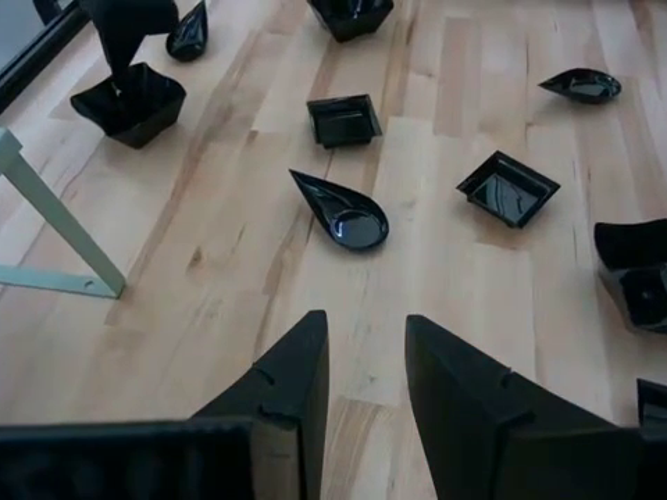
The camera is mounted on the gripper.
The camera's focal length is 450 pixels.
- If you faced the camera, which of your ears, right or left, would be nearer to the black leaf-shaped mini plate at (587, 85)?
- Left.
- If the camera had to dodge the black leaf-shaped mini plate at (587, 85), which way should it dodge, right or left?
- Left.
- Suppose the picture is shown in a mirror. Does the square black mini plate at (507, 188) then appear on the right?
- No.
